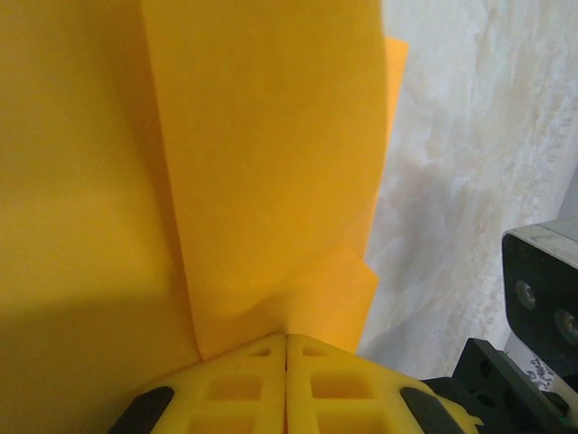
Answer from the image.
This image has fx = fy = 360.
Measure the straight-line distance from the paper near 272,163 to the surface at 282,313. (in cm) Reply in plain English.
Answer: Measured in 3D, the distance from the paper near 272,163 to the surface at 282,313 is 3.9 centimeters.
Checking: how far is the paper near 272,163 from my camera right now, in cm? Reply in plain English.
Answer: The distance from the camera to the paper near 272,163 is 6.9 centimeters.
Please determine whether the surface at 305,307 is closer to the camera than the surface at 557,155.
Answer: yep
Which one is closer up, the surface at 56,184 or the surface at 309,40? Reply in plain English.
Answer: Between the surface at 56,184 and the surface at 309,40, the one closer to the camera is the surface at 56,184.
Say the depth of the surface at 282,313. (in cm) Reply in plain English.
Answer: The depth of the surface at 282,313 is 8.8 centimeters.
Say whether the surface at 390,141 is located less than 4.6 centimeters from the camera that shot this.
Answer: nope
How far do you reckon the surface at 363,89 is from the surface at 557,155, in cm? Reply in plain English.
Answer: The real-world distance between the surface at 363,89 and the surface at 557,155 is approximately 36.9 centimeters.
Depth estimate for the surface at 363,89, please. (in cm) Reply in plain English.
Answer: The camera is separated from the surface at 363,89 by 8.3 centimeters.
